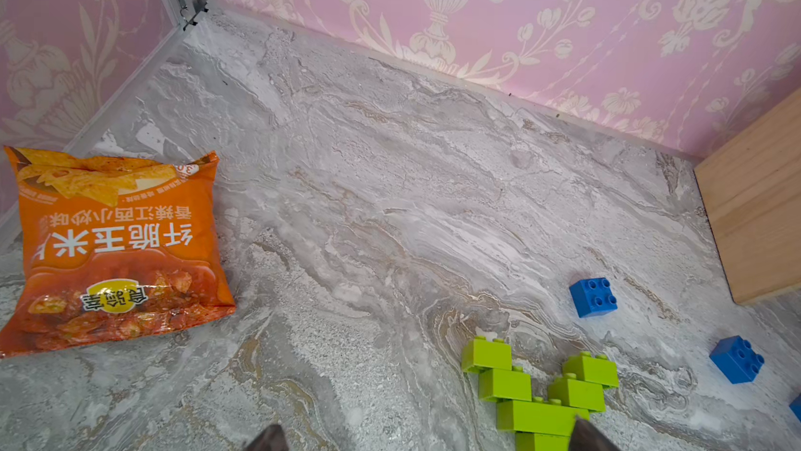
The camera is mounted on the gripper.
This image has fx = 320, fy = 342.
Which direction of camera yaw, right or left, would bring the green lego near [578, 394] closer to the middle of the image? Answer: Right.
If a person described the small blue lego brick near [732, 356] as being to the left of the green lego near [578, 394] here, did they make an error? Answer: Yes.
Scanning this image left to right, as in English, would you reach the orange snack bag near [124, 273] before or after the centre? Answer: Before.
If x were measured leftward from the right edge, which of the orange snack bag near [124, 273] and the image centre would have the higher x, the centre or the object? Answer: The object.
